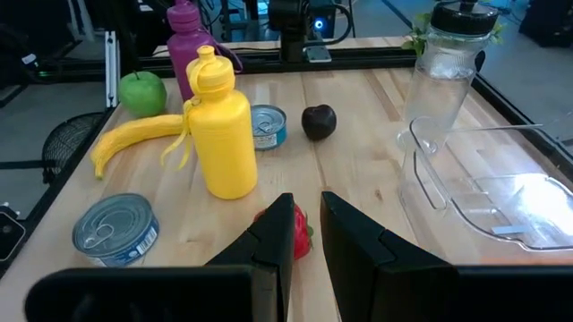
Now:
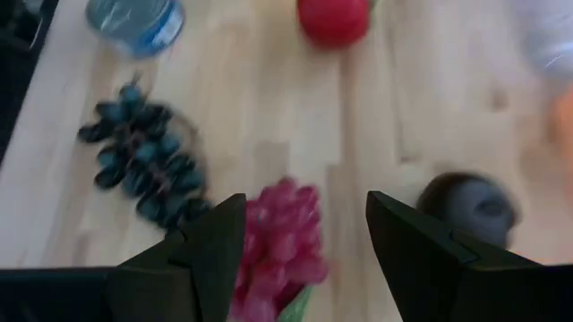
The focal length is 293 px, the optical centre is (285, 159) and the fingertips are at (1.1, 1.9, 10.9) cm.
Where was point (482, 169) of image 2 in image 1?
out of view
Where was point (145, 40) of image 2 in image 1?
[119, 258]
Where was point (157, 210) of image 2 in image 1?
out of view
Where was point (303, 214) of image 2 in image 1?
out of view
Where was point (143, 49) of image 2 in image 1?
[117, 263]
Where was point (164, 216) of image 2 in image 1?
out of view
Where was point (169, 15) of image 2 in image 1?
[145, 235]
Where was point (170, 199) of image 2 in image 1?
out of view
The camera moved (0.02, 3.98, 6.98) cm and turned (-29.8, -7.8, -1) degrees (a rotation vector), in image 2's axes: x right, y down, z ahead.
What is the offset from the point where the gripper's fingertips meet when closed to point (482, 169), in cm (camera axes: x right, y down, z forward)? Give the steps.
Same point in image 1: out of view, so can't triangulate
Estimated depth ≈ 22.0 cm
Right of the camera ≈ 15.0 cm
Down from the camera ≈ 0.8 cm
Offset = (right, down, depth) − fingertips = (15.0, 0.8, 22.0) − (1.1, 1.9, 10.9) = (13.9, -1.1, 11.1) cm
If I closed now, would that point be between the fingertips? no
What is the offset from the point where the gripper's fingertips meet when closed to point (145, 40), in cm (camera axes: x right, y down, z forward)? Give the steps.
Same point in image 1: (119, 258)
Lens distortion: small
With the camera's turn undone = (119, 258) rotated by (29.8, 7.8, 1) degrees = (173, 98)
Disparity in y = 98 − 40 = 58 px
Pixels from centre = 98 − 159 = -61 px
Depth = (focal length × move down − pixels from centre × move ahead) / disparity = (293 × 3.98 − (-61) × 6.98) / 58 = (1166.14 − (-425.78)) / 58 = 1591.92 / 58 = 27.4 cm
Right of the camera ≈ -13.3 cm
Down from the camera ≈ -11.2 cm
Offset = (right, down, depth) − fingertips = (-13.3, -11.2, 27.4) − (1.1, 1.9, 10.9) = (-14.4, -13.1, 16.5) cm
If I closed now, would that point be between the fingertips? no
